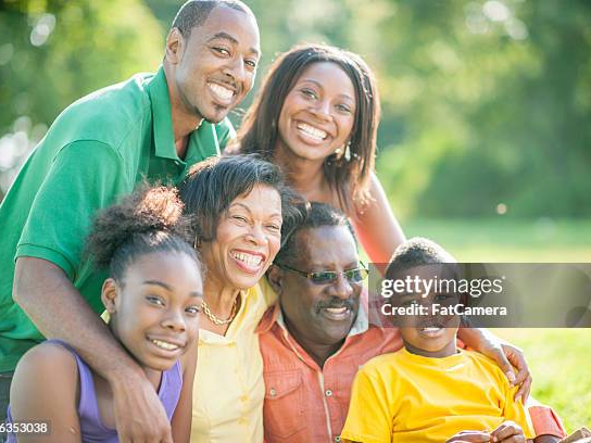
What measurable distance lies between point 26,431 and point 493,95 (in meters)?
31.9

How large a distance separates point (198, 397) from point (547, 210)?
2712 centimetres

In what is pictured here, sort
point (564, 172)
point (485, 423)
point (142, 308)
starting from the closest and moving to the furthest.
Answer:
point (142, 308) → point (485, 423) → point (564, 172)

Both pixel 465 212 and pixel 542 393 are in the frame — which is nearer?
pixel 542 393

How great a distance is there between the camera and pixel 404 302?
12.1 ft

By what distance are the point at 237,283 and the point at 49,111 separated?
20.6 m

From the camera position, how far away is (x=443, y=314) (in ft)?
12.1

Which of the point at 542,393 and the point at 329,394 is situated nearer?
the point at 329,394

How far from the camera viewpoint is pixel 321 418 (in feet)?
12.4

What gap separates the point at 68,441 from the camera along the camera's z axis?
9.42ft

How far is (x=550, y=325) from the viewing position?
927cm

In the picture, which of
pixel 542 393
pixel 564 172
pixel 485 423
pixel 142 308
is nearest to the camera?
pixel 142 308

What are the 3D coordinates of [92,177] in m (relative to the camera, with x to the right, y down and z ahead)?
(-0.81, -0.18, 3.24)

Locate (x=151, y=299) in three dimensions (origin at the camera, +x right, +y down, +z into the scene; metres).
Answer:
(-0.53, 0.29, 3.01)

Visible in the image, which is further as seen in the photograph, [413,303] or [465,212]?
[465,212]

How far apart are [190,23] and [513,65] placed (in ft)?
99.3

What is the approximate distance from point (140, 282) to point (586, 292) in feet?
23.8

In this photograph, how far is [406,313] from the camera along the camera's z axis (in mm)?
3684

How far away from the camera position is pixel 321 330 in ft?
12.6

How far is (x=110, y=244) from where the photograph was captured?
317 cm

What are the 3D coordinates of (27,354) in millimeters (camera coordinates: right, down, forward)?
(-957, 476, 2904)

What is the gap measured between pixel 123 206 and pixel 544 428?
83.7 inches

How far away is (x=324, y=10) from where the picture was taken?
4251 centimetres
